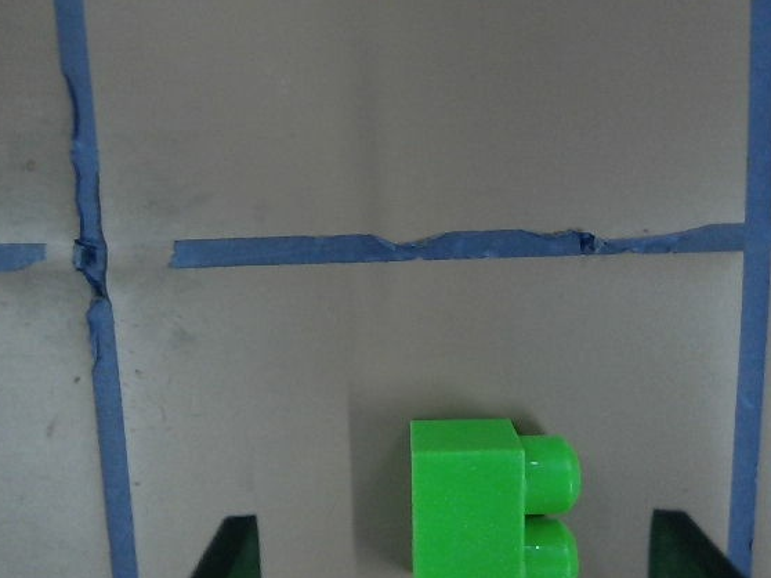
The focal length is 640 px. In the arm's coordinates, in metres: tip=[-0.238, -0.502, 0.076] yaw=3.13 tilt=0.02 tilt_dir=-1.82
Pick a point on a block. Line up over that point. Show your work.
Block: pixel (491, 519)
Where the gripper would land: (439, 457)
Offset right in the picture ≈ 0.017 m
Offset up in the picture ≈ -0.022 m
Picture right, in the arm's axes = (cos(yaw), sin(yaw)) = (cos(3.13), sin(3.13)) = (-1.000, 0.012)
Picture up, in the arm's axes = (-sin(yaw), cos(yaw)) = (-0.012, -1.000)
Move = offset right × picture right + offset up × picture up = 0.017 × (-1.000, 0.012) + (-0.022) × (-0.012, -1.000) = (-0.017, 0.022) m
New position = tip + move = (-0.238, -0.502) + (-0.017, 0.022) = (-0.255, -0.480) m
Distance to move = √((-0.017)² + 0.022²) = 0.028 m
Lined up before the move (within 0.02 m)? 0.028 ≥ 0.02, so no
